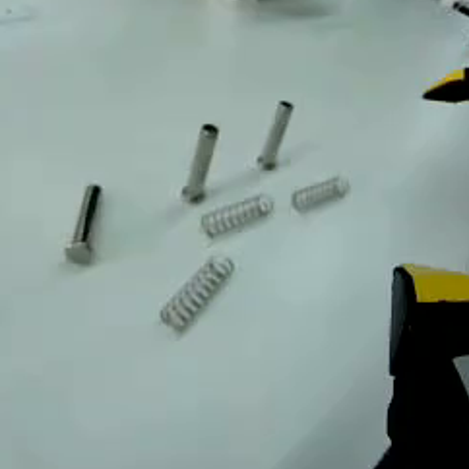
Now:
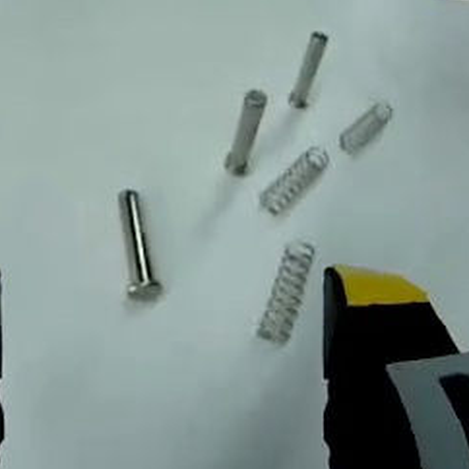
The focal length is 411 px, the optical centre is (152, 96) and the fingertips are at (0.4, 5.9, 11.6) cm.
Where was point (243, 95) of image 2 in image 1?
[200, 127]
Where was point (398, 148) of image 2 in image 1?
[345, 217]
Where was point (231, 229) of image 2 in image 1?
[170, 237]
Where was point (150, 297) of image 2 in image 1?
[82, 262]
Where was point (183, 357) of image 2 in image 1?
[91, 314]
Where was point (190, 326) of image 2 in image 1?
[108, 295]
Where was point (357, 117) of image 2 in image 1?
[314, 183]
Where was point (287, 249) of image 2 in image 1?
[211, 260]
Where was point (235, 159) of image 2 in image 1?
[191, 190]
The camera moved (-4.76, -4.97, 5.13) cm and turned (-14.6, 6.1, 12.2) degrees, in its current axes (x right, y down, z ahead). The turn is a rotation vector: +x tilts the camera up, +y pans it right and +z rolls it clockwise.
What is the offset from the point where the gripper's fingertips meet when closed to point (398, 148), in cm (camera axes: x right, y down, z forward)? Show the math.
Match in image 1: (345, 217)
Lens distortion: too large to triangulate
Estimated depth ≈ 25.4 cm
Right of the camera ≈ 17.5 cm
Down from the camera ≈ 3.7 cm
From the fingertips = (right, down, depth) - fingertips = (17.5, 3.7, 25.4) - (0.4, 5.9, 11.6) = (17.1, -2.2, 13.8) cm
Between the fingers? no
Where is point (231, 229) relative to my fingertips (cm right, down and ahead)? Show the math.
Match in image 1: (170, 237)
Lens distortion: small
With the camera's turn undone = (170, 237) rotated by (14.6, -6.1, -12.2) degrees = (144, 126)
Parallax in y = 126 - 229 = -103 px
Pixels from centre = 126 - 96 = 30 px
Depth = (focal length · move down - pixels from centre · move ahead) / parallax = (411 · (-4.97) - 30 · 5.13) / (-103) = (-2042.67 - 153.9) / (-103) = -2196.57 / (-103) = 21.3 cm
Right of the camera ≈ 4.3 cm
Down from the camera ≈ 7.2 cm
From the fingertips = (right, down, depth) - fingertips = (4.3, 7.2, 21.3) - (0.4, 5.9, 11.6) = (3.9, 1.3, 9.7) cm
Between the fingers? no
